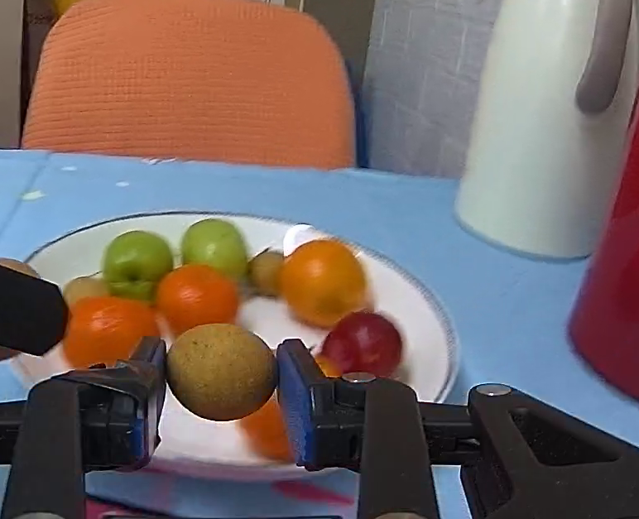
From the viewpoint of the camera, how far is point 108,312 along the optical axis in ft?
0.76

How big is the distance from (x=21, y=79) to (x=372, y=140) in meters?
0.60

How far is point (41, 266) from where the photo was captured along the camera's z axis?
0.28 meters

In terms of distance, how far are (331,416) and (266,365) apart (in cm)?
3.9

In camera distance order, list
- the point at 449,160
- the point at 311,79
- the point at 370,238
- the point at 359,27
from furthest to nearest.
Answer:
the point at 359,27 → the point at 449,160 → the point at 311,79 → the point at 370,238

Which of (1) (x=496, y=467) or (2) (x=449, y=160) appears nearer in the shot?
(1) (x=496, y=467)

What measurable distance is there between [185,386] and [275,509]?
0.10m

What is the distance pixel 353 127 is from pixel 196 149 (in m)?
0.18

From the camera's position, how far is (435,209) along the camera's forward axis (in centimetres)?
52.0

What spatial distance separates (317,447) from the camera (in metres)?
0.10

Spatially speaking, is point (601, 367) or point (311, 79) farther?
point (311, 79)

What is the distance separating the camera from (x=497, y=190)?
45.8 cm

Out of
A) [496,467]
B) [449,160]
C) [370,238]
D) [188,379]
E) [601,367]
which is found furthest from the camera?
[449,160]

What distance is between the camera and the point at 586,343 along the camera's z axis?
32.9 centimetres

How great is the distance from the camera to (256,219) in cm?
35.6

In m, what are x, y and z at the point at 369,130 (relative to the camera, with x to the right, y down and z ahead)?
(0.093, -0.230, 1.098)

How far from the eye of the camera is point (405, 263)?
1.373ft

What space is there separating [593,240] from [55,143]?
519 mm

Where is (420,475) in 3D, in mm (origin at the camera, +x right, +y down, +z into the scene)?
(13, 27, 73)

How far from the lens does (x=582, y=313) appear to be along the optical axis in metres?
0.34

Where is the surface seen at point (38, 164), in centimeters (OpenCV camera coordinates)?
(-23.6, -7.8, 47.9)

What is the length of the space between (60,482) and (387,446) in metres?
0.04
